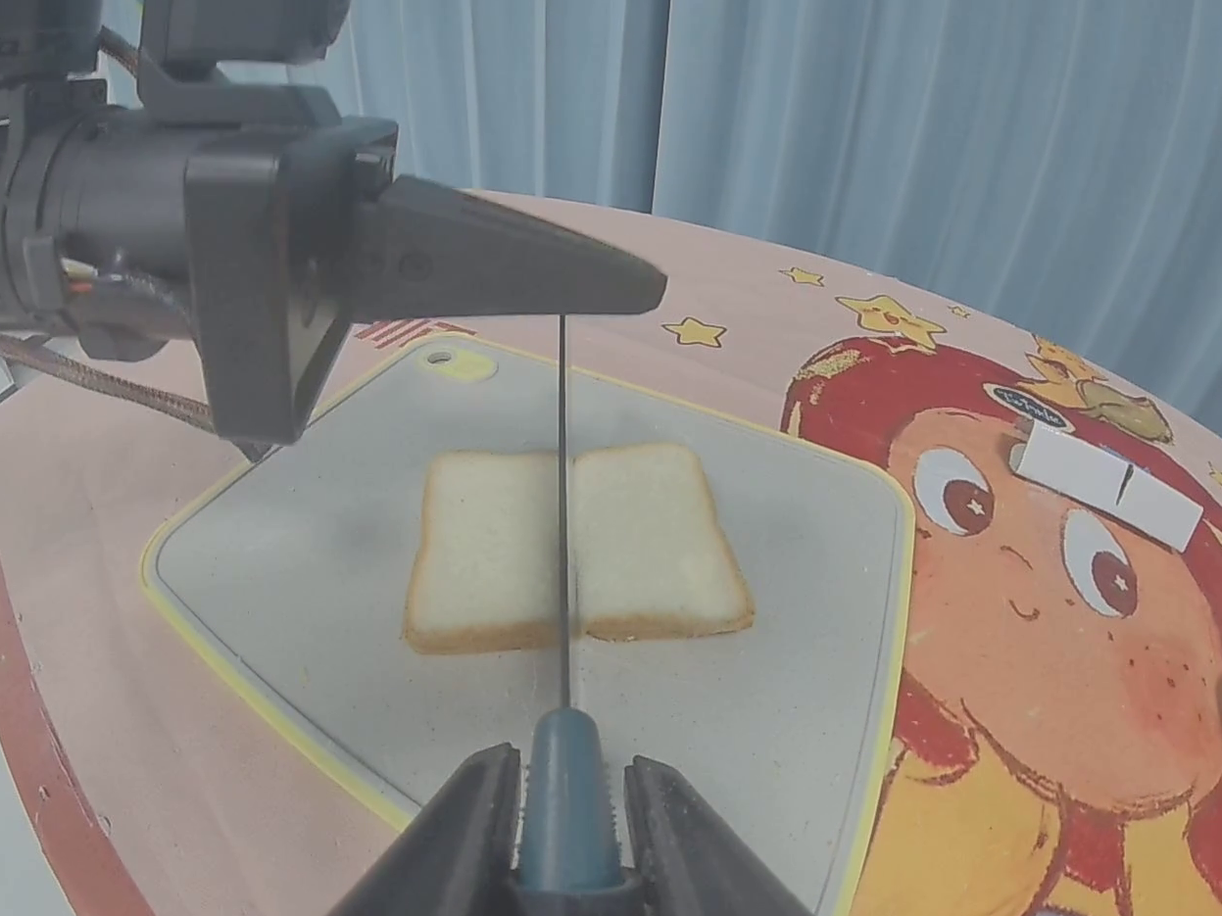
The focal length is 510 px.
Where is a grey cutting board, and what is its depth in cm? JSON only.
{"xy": [286, 572], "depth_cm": 16.2}
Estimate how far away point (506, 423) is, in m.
0.218
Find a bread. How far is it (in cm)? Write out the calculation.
Location: (659, 572)
Endpoints: (572, 548), (725, 535)
Size in pixels = sqrt((725 - 572)^2 + (548 - 535)^2) = 154 px
Real size ≈ 5.0 cm
Depth = focal length * real size / size in pixels = 510 * 5.0 / 154 = 16.6 cm
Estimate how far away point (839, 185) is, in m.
0.727
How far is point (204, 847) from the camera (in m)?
0.100
